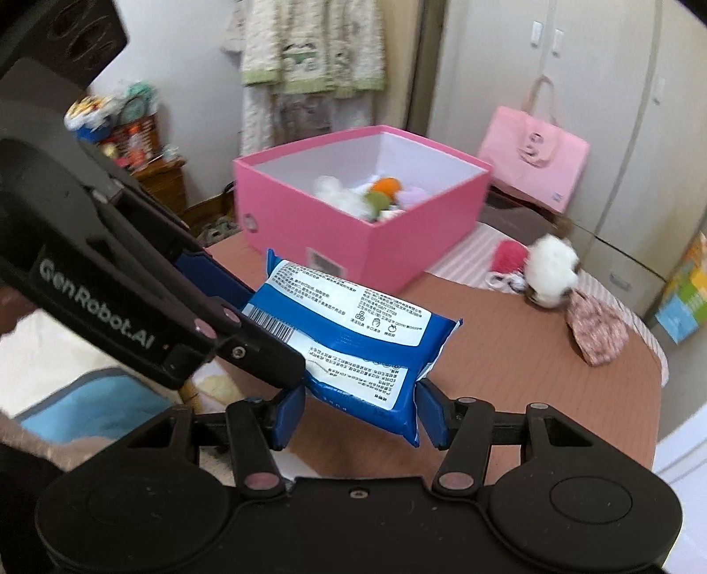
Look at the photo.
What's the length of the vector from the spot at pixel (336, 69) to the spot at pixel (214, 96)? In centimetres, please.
Roughly 70.6 centimetres.

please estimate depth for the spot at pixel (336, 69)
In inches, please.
Roughly 37.5 inches.

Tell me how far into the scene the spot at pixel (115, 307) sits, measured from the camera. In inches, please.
Roughly 2.4 inches.

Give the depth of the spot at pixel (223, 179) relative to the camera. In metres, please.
Roughly 1.581 metres.

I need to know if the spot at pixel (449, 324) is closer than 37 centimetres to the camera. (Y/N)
Y.

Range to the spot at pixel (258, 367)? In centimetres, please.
Roughly 11.8 centimetres.

